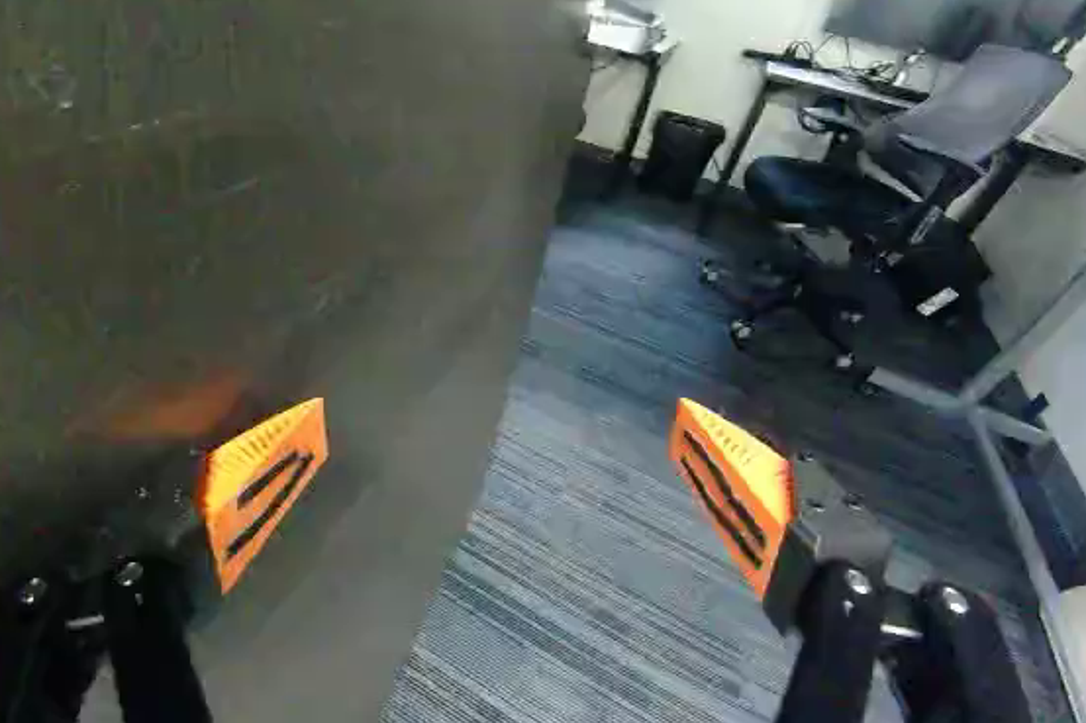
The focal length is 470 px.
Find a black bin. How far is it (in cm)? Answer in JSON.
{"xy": [683, 142], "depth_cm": 247.4}
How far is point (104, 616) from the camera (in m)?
0.096
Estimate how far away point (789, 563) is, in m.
0.113
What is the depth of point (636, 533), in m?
1.072
